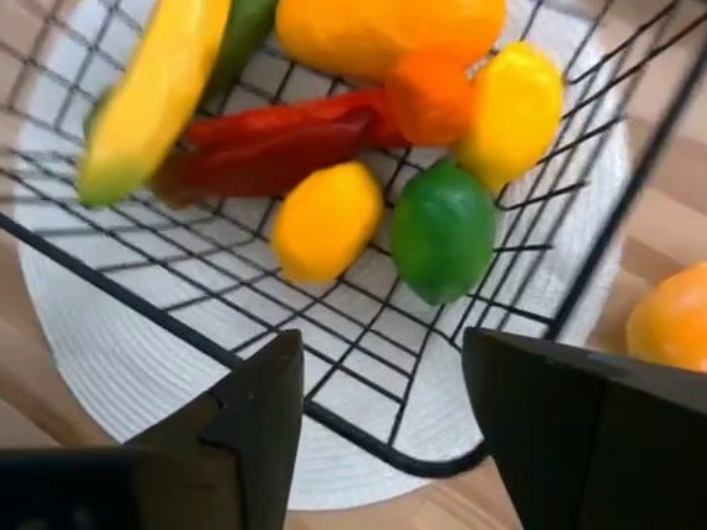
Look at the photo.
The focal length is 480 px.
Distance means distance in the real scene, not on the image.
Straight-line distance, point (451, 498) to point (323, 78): 25 cm.
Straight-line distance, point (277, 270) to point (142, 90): 12 cm.
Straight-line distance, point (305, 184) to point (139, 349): 15 cm.
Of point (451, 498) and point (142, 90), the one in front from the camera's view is point (142, 90).
